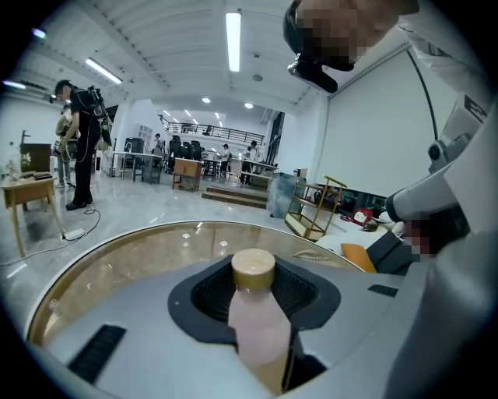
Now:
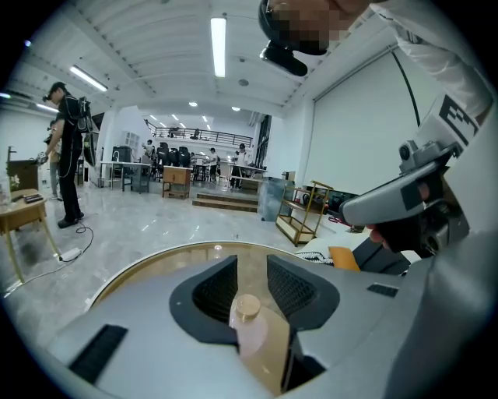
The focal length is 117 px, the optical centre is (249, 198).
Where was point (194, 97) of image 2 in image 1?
[207, 92]
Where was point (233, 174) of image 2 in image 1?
[244, 169]
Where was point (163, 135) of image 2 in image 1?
[176, 130]
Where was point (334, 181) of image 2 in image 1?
[347, 179]
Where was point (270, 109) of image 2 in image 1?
[283, 106]
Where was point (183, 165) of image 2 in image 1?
[194, 158]
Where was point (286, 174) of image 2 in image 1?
[298, 171]
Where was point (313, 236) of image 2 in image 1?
[324, 234]
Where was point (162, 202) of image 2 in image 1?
[171, 193]
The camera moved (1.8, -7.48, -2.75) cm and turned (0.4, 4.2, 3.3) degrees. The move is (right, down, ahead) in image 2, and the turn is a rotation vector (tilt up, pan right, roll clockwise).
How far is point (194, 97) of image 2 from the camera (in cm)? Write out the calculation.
Match in image 1: (207, 92)
Lens distortion: too large to triangulate
Estimated depth ≈ 233.0 cm
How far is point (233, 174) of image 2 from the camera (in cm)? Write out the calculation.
Match in image 1: (244, 169)
Lens distortion: small
Without the rotation = (244, 169) rotated by (-0.4, -4.2, -3.3) degrees = (234, 170)
Parallax in y = 170 − 174 = -4 px, too small to triangulate
Estimated depth ≈ 351.0 cm
